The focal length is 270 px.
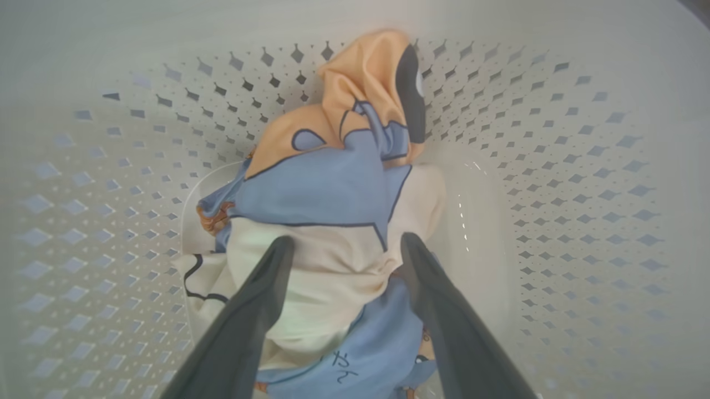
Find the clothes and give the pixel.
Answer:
(333, 188)

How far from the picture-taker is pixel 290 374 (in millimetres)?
116
